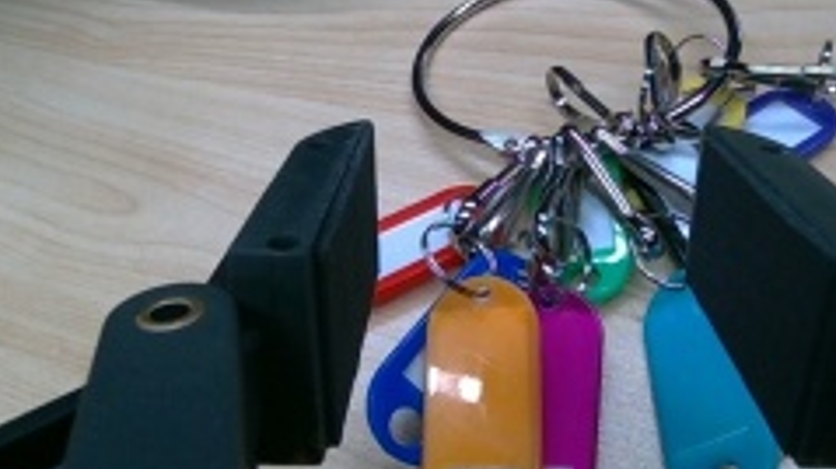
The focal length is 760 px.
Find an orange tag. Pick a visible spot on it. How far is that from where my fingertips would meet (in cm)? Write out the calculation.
Where the fingertips would meet: pixel (534, 201), depth ~ 11.2 cm
Orange tag: pixel (484, 365), depth ~ 13.8 cm
Forward = object depth - fingertip depth = 13.8 - 11.2 = 2.6 cm
Right of the fingertips ~ -0.7 cm
Down from the fingertips ~ 3.1 cm
Distance = sqrt(forward**2 + right**2 + down**2) = sqrt(2.6**2 + (-0.7)**2 + 3.1**2) = 4.1 cm
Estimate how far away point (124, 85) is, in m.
0.23
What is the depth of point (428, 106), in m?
0.20
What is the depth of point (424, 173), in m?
0.19
